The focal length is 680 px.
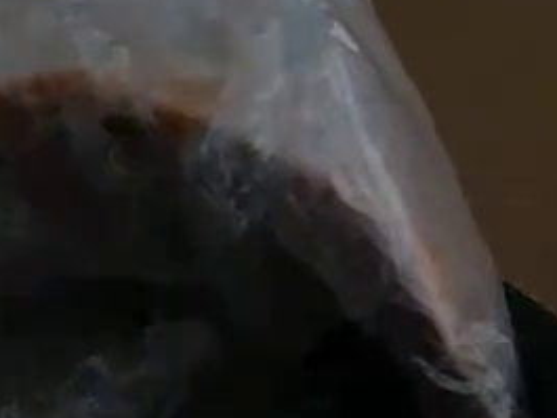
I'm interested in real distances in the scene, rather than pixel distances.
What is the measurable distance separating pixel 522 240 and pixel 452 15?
106 mm

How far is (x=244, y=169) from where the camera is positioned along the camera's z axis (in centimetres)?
7.3

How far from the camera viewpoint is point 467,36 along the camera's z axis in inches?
11.20

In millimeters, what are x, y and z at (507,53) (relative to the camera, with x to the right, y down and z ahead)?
(97, -66, 276)

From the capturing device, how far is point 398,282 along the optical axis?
0.07 m

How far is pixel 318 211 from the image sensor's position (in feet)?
0.24

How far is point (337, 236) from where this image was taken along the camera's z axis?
0.236ft

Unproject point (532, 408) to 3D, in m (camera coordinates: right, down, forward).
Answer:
(0.025, 0.020, 0.065)

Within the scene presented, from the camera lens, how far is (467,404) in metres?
0.07

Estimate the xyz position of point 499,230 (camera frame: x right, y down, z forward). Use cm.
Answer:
(8.5, 0.8, 25.5)

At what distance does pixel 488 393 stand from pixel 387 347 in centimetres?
1.2

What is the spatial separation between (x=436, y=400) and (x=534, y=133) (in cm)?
21.9

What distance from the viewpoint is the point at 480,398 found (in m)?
0.07

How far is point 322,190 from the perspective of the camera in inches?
2.81

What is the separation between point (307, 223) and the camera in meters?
0.07
